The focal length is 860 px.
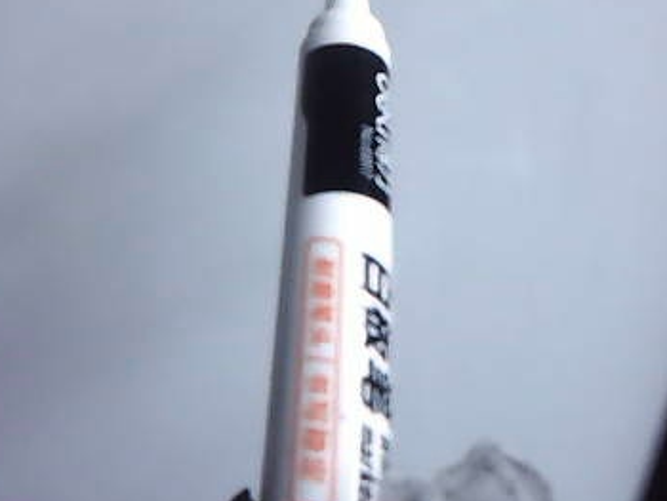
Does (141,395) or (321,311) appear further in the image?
(141,395)

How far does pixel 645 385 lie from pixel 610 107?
6.19 inches

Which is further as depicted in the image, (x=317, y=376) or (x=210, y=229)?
(x=210, y=229)

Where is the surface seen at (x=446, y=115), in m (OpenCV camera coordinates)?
(0.052, -0.062, 0.391)

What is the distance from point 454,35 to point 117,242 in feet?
0.661

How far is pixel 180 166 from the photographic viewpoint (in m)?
0.426

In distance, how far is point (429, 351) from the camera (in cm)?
45.7

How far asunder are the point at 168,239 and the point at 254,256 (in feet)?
0.144

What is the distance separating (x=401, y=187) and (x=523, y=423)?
0.504 ft

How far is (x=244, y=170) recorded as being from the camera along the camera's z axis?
42.2cm

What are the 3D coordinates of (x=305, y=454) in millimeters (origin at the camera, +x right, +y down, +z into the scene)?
(-3, 20, 90)

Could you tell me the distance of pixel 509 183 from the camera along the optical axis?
40.4 centimetres

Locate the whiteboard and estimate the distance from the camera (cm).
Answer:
(20, 197), 44.8 cm

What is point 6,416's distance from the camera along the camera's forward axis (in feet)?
1.695

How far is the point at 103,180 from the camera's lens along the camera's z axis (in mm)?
436

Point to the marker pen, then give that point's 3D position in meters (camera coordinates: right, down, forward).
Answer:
[336,290], at (0.000, 0.005, 0.100)

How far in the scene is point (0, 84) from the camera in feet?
1.379

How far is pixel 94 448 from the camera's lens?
520 mm
